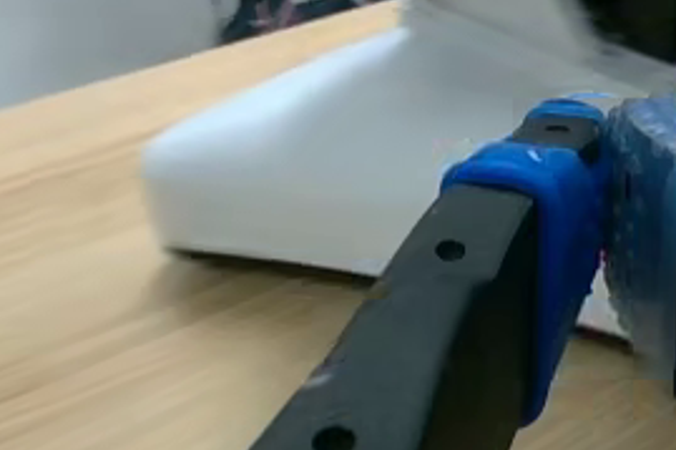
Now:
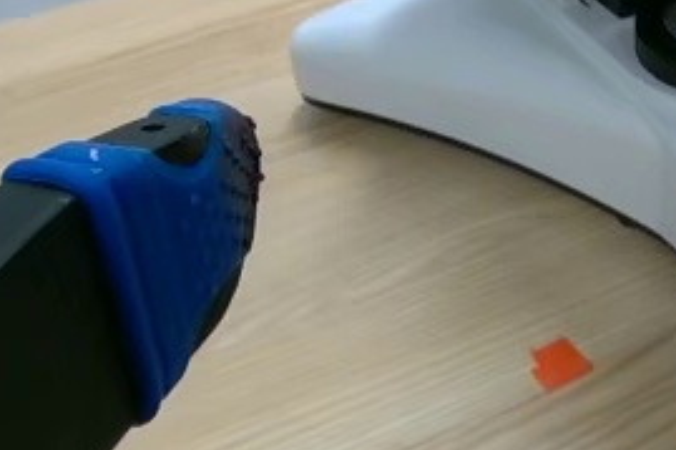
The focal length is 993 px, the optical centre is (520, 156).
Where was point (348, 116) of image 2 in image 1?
[239, 272]
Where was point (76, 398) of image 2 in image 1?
on the gripper
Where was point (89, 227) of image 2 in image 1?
on the gripper
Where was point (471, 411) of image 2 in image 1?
out of view
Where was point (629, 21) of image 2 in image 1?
out of view
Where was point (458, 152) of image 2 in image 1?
hidden
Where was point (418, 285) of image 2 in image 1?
out of view
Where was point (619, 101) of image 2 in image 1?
out of view
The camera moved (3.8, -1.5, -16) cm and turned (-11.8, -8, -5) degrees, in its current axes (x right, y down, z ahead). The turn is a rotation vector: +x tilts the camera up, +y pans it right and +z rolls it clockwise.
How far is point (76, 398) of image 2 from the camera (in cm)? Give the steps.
Match in image 1: it moves with the camera, so can't triangulate
Depth ≈ 9.4 cm
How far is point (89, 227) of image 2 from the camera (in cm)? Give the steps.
Match in image 1: it moves with the camera, so can't triangulate
Depth ≈ 9.5 cm
